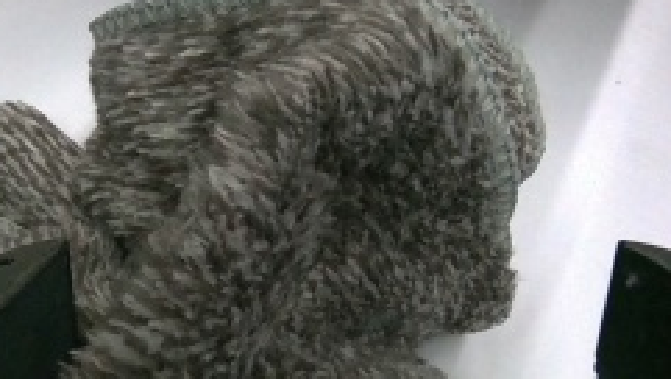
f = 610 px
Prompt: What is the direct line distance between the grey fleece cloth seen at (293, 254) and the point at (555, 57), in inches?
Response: approximately 6.5 in

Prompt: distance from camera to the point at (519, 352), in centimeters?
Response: approximately 16.0 cm

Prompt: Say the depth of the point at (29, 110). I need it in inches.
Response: approximately 5.8 in

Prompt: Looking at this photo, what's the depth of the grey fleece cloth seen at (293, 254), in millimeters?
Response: approximately 82 mm

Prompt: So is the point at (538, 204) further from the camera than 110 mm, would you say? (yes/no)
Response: yes

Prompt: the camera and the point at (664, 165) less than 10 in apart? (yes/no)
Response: yes

